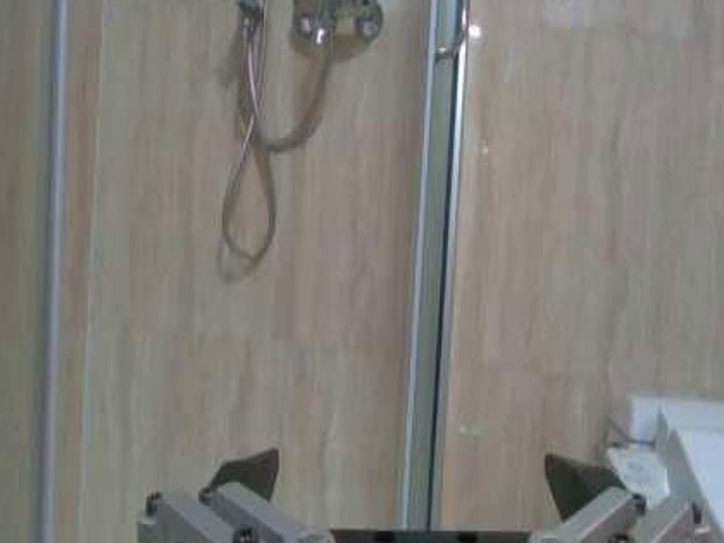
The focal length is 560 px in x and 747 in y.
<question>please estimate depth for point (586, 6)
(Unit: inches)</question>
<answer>51.2 in.</answer>
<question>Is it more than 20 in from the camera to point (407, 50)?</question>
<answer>Yes.</answer>
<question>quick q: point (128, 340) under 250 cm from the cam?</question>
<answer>Yes.</answer>
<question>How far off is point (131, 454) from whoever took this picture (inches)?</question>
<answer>53.1 in.</answer>
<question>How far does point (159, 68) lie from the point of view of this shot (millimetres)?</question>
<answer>1373 mm.</answer>
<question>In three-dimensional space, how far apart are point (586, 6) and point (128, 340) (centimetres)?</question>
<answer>122.7 cm.</answer>
